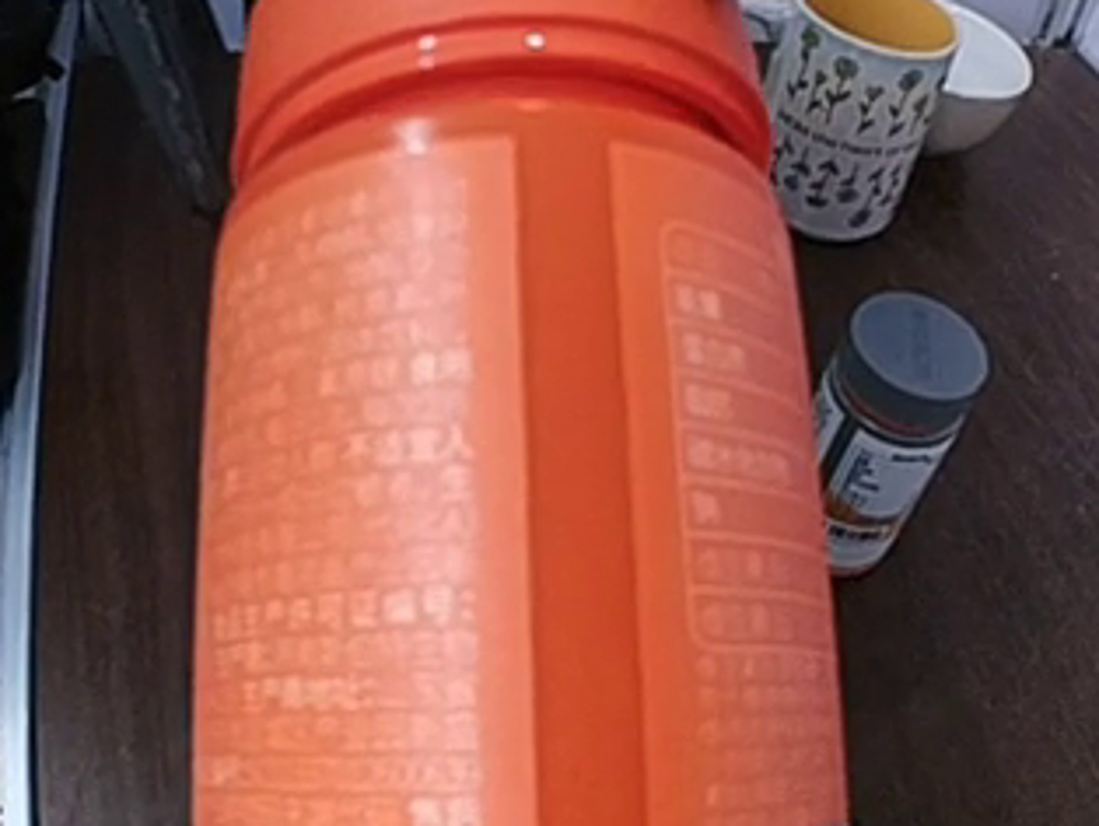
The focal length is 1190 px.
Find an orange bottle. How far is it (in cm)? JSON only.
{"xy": [526, 768], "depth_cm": 6.6}
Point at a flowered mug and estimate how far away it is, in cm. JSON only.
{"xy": [827, 103], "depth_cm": 54.5}
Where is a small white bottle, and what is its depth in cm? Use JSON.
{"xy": [904, 379], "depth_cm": 37.5}
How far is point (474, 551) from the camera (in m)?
0.072
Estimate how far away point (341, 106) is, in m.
0.091
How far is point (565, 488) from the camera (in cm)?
7.4
